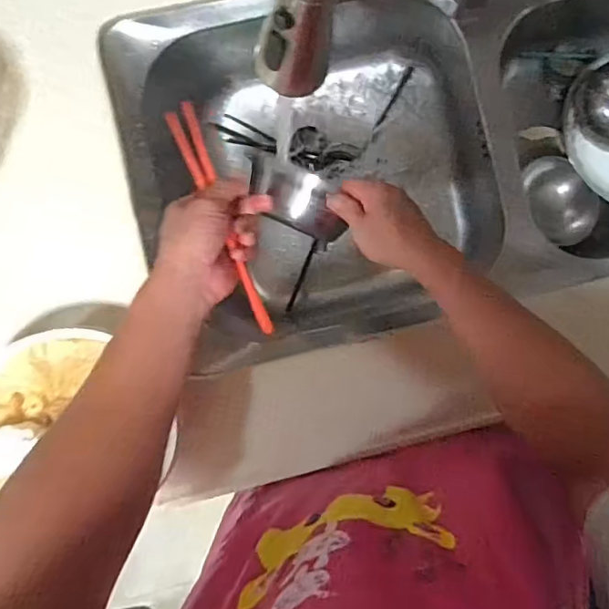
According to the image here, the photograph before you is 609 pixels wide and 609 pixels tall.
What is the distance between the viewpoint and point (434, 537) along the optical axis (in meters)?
0.37

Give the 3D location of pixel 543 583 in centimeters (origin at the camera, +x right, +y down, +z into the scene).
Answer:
(14.0, 15.8, 31.4)

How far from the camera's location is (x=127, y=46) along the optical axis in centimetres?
60.3

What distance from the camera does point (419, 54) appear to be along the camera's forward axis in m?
0.74

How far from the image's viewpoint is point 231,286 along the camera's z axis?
0.51 meters

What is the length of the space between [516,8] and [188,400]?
582 millimetres

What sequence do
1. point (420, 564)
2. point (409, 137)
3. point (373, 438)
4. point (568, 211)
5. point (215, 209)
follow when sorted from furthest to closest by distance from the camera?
point (409, 137)
point (568, 211)
point (373, 438)
point (215, 209)
point (420, 564)

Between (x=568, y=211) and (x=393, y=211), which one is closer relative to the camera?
(x=393, y=211)

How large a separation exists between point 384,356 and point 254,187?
232 millimetres

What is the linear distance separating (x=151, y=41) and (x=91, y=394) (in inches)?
15.60

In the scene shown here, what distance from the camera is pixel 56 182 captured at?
2.197 ft

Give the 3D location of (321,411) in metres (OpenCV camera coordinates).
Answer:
(0.026, 0.108, 0.603)

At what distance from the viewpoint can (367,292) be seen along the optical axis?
0.78 m

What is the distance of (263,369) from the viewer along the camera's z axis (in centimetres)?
60.8

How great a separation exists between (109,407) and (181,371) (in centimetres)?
5.5

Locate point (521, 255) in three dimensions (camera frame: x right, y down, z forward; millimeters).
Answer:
(254, -56, 582)

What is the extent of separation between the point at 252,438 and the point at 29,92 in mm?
433

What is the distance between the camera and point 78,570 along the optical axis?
39.9cm

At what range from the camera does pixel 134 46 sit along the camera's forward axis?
23.81 inches

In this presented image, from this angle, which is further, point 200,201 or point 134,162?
point 134,162

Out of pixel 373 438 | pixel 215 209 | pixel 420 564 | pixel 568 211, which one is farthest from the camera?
pixel 568 211

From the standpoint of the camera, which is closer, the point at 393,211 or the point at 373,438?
the point at 393,211

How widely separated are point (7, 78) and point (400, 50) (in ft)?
1.60
